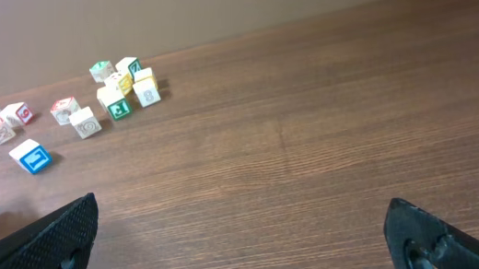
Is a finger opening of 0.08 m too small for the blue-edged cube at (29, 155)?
No

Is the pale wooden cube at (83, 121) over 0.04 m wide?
No

